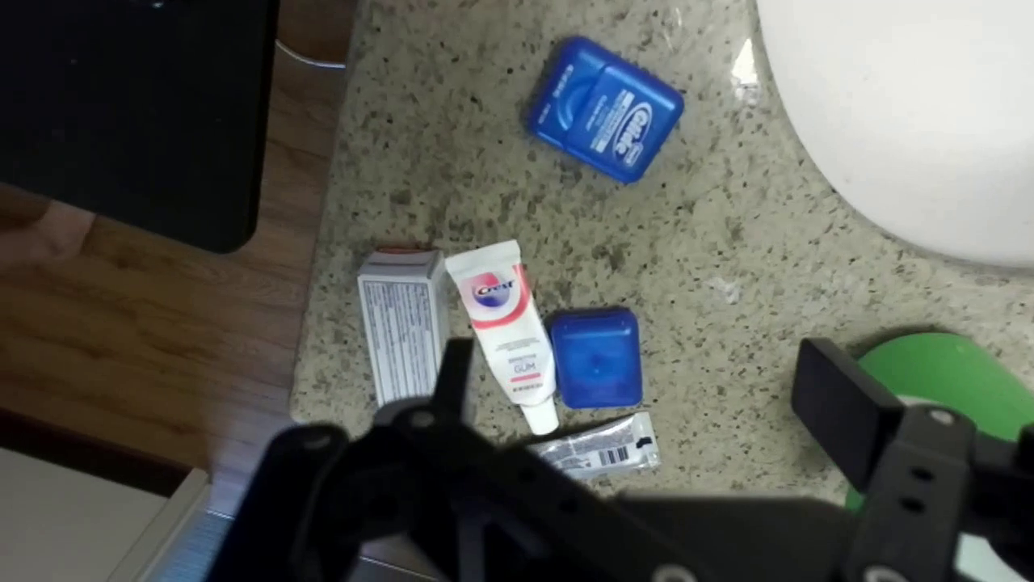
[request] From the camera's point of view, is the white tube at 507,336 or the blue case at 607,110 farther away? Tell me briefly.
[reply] The white tube.
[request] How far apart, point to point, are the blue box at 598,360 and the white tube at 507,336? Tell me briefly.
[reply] About 1.8 inches, straight-line.
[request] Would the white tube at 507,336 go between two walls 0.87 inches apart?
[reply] No.
